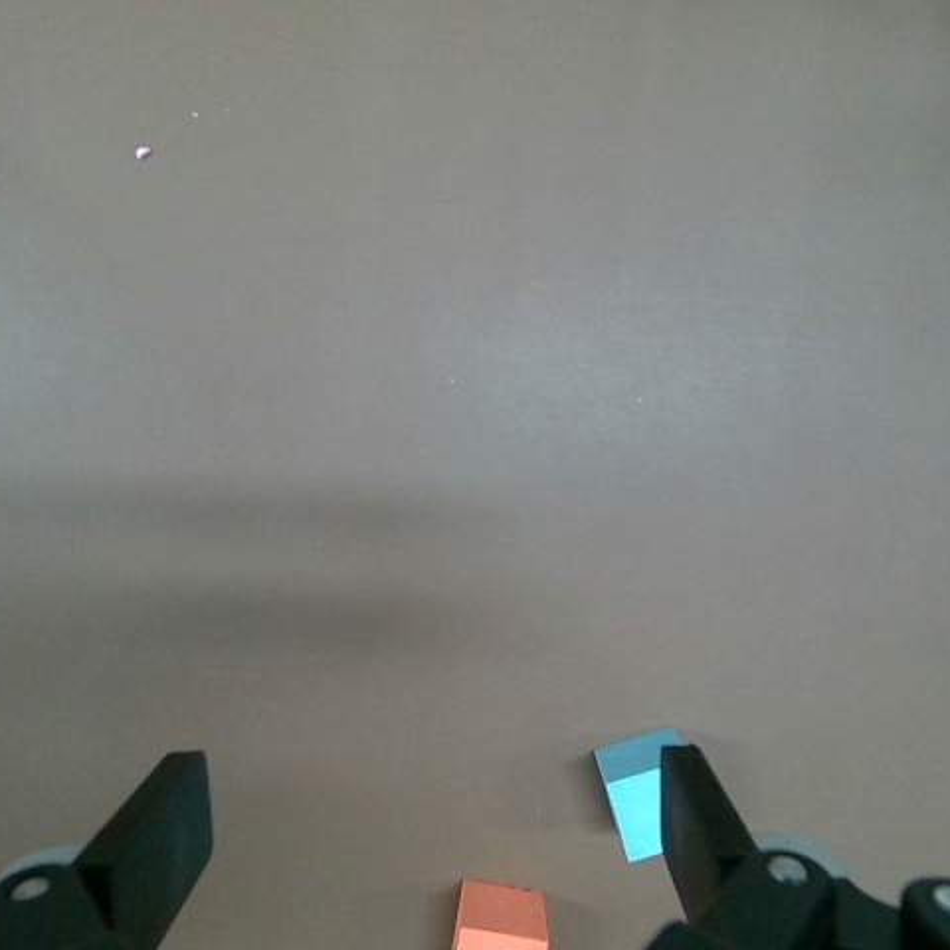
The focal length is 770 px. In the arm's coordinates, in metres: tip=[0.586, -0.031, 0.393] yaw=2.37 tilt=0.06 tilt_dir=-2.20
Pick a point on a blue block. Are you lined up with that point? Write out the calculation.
Blue block: pixel (626, 762)
Where the gripper would land: (472, 529)
Offset right in the image ≈ 0.107 m
Offset up in the image ≈ -0.164 m
Image right, in the arm's axes = (cos(yaw), sin(yaw)) = (cos(2.37), sin(2.37)) = (-0.717, 0.697)
Image up, in the arm's axes = (-sin(yaw), cos(yaw)) = (-0.697, -0.717)
Move = offset right · image right + offset up · image up = 0.107 · (-0.717, 0.697) + (-0.164) · (-0.697, -0.717) = (0.038, 0.192) m
Goal = tip + move = (0.586, -0.031) + (0.038, 0.192) = (0.624, 0.161) m
Distance to move = √(0.038² + 0.192²) = 0.196 m
Lined up (within 0.02 m)? 0.196 ≥ 0.02, so no
